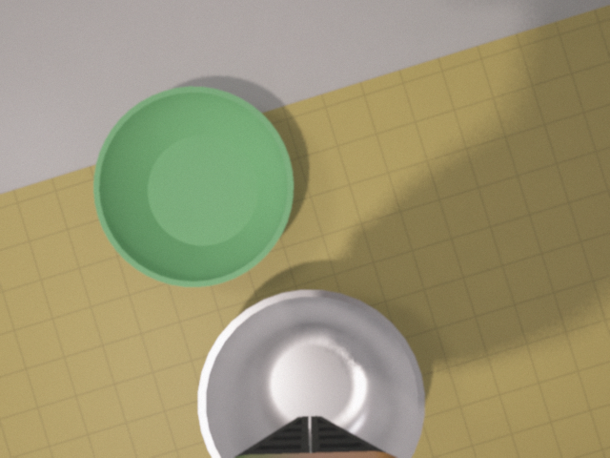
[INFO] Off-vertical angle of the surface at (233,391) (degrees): 43
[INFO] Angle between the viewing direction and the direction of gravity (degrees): 1
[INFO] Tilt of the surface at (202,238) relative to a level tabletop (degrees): 0
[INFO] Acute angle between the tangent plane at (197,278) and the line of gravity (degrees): 29
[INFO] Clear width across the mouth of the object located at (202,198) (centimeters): 8.7
